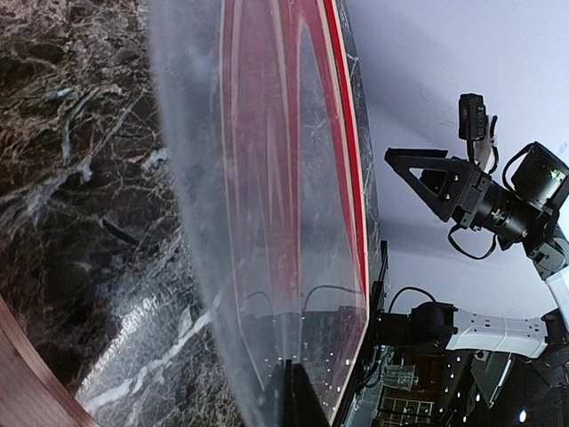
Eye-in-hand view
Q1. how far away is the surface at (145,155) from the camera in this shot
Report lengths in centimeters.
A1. 10.1

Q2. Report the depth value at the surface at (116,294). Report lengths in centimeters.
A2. 9.0

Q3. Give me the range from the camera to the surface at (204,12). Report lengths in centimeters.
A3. 12.2

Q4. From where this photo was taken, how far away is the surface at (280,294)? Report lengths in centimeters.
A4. 19.7

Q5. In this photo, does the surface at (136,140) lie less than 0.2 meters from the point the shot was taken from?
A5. yes

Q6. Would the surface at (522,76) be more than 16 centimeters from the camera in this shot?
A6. yes

